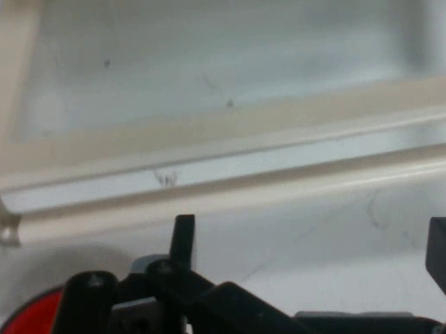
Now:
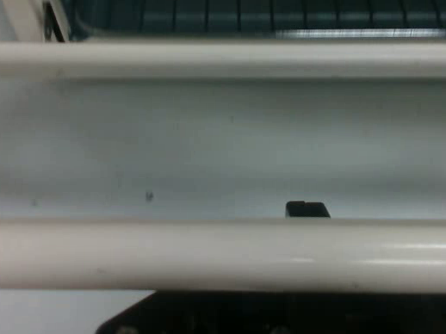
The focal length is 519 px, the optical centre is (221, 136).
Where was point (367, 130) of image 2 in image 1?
out of view
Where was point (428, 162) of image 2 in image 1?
[303, 3]
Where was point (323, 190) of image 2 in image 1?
[227, 40]
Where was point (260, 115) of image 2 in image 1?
out of view
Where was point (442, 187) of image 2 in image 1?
[314, 20]
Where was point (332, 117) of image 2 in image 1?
out of view
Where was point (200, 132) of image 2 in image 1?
[129, 10]
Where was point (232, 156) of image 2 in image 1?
[157, 25]
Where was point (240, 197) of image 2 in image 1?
[167, 56]
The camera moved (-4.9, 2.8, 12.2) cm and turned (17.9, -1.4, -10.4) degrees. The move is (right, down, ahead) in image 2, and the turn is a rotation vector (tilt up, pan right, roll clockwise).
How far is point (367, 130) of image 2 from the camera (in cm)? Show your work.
Match in image 1: out of view, so can't triangulate
Depth by eye ≈ 37.4 cm
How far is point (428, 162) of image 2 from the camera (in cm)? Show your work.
Match in image 1: (303, 3)
Lens distortion: small
Corrected for the turn = (303, 3) rotated by (-17.9, 1.4, 10.4) degrees = (322, 185)
Disparity in x = 322 − 428 = -106 px
Pixels from centre = 322 − 221 = 101 px
Depth = (focal length × move right − pixels from centre × move ahead) ÷ disparity = (519 × (-4.9) − 101 × 12.2) ÷ (-106) = (-2543.1 − 1232.2) ÷ (-106) = -3775.3 ÷ (-106) = 35.6 cm
